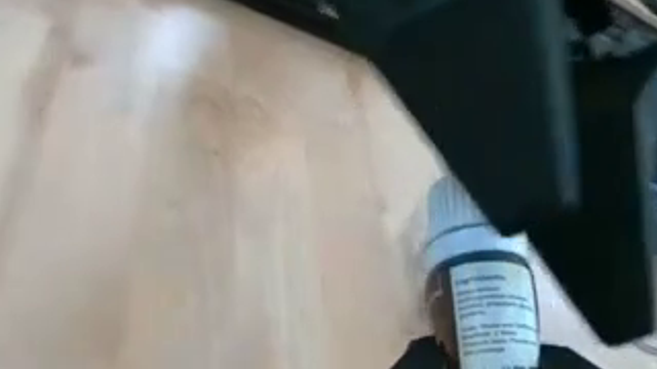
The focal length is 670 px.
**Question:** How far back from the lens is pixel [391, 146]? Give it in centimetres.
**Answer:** 48.9

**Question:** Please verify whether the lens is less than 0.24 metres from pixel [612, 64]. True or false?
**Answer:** True.

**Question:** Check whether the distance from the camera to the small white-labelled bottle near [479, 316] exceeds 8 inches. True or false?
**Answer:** False.

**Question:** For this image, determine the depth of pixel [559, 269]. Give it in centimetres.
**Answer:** 12.5

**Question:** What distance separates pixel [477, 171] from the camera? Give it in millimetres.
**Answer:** 86

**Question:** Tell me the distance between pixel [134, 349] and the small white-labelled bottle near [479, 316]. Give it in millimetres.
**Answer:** 206

